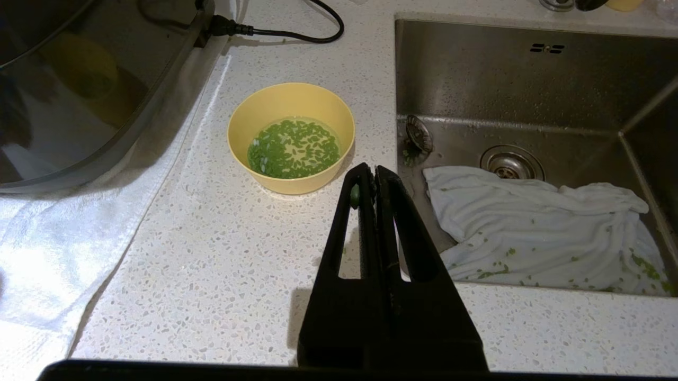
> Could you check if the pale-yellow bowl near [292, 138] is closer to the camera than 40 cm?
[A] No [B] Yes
[B]
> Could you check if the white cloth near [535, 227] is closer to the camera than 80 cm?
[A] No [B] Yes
[B]
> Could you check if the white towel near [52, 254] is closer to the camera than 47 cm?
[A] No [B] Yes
[B]
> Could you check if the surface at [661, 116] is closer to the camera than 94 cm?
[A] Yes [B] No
[A]
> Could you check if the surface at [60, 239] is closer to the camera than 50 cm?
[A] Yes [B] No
[A]
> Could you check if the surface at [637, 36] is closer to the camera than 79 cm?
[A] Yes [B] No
[A]
